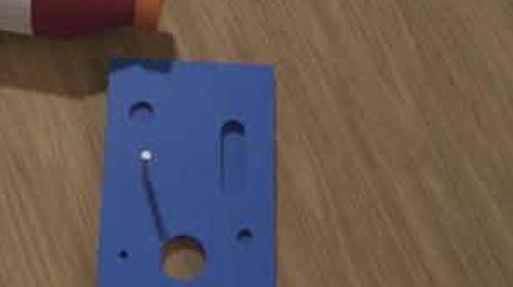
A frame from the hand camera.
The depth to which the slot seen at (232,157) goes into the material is 0.7 cm.
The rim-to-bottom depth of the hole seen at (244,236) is 0.4 cm.
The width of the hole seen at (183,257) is 2.5 cm.
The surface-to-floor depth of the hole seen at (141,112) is 0.4 cm.
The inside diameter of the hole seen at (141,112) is 1.4 cm.
